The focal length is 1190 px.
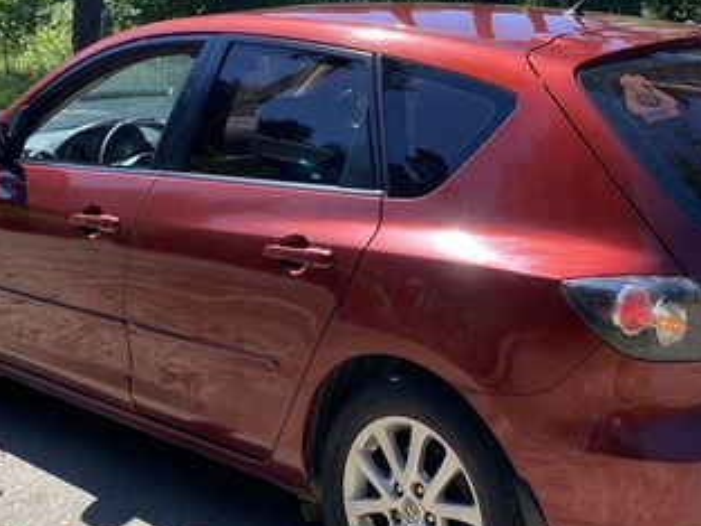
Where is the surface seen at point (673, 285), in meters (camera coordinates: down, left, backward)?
(0.05, -0.76, -2.81)

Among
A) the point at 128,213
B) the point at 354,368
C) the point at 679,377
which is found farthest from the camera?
the point at 128,213

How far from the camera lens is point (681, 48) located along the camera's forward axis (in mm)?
3483

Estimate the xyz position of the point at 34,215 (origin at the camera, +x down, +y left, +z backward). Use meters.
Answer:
(-0.17, 1.15, -4.34)

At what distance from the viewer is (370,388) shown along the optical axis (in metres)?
3.26

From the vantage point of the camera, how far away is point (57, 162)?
4410 millimetres

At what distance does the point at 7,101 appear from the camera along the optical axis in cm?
1816

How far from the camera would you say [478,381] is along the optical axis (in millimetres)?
2964

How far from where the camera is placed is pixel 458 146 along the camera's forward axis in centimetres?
324

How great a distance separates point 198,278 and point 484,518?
1194 mm

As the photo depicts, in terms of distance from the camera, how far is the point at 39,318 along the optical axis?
440cm

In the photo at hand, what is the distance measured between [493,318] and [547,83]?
68cm

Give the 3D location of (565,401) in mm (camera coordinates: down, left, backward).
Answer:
(329, -512, -2848)

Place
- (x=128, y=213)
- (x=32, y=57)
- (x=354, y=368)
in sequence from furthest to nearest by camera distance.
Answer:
(x=32, y=57) > (x=128, y=213) > (x=354, y=368)

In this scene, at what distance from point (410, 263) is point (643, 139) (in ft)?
2.23

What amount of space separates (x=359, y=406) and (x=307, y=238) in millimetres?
493

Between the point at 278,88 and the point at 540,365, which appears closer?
the point at 540,365

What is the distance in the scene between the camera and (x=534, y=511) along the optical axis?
2.97 m

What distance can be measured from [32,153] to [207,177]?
1105mm

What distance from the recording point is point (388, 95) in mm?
3431

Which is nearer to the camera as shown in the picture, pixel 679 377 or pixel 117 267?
pixel 679 377

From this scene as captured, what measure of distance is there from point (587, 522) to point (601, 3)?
2200cm
